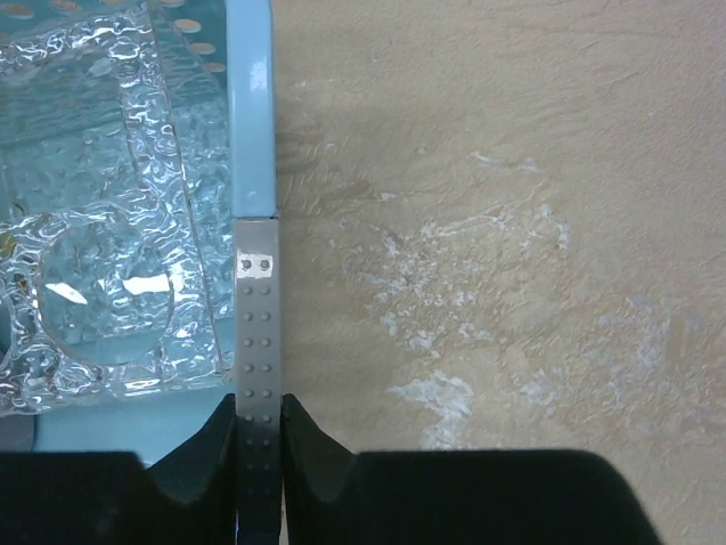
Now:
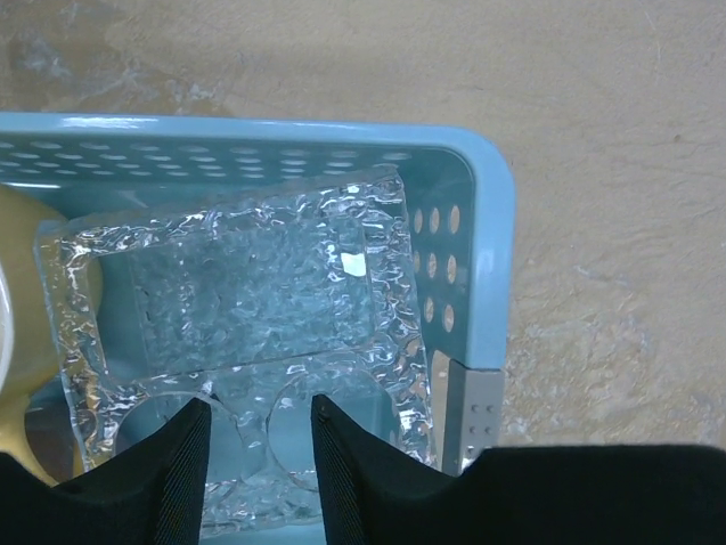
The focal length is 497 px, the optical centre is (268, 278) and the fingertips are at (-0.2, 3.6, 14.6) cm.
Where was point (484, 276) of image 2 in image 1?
[247, 95]
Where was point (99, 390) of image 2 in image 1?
out of view
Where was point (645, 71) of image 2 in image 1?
out of view
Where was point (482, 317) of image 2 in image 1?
[244, 147]
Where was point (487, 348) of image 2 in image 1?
[251, 190]
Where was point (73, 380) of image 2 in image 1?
out of view
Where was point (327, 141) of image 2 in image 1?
out of view
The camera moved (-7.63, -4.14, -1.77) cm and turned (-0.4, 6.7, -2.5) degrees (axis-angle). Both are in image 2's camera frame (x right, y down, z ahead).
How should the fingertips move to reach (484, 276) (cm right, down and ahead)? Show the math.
In image 1: (247, 95)
Lens distortion: small
With the camera's turn undone = (247, 95) rotated by (0.4, -6.7, 2.5) degrees = (196, 87)
Parallax in x = 196 − 484 = -288 px
Pixels from centre = 196 − 268 = -72 px
Depth = (focal length × move right − pixels from centre × move ahead) / parallax = (497 × (-7.63) − (-72) × (-1.77)) / (-288) = (-3792.11 − 127.44) / (-288) = -3919.55 / (-288) = 13.6 cm
Right of the camera = (x − centre x) × depth / focal length = (484 − 268) × 13.6 / 497 = 5.9 cm
Down from the camera = (y − centre y) × depth / focal length = (276 − 278) × 13.6 / 497 = -0.1 cm
Offset = (right, down, depth) − fingertips = (5.9, -0.1, 13.6) − (-0.2, 3.6, 14.6) = (6.1, -3.7, -1.0) cm
Between the fingers? no
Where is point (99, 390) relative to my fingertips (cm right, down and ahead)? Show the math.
In image 1: out of view, so can't triangulate
Depth by eye ≈ 13.8 cm
Right of the camera = (x − centre x) × depth / focal length = (99 − 268) × 13.8 / 497 = -4.7 cm
Down from the camera = (y − centre y) × depth / focal length = (390 − 278) × 13.8 / 497 = 3.1 cm
Offset = (right, down, depth) − fingertips = (-4.7, 3.1, 13.8) − (-0.2, 3.6, 14.6) = (-4.5, -0.5, -0.8) cm
Between the fingers? maybe
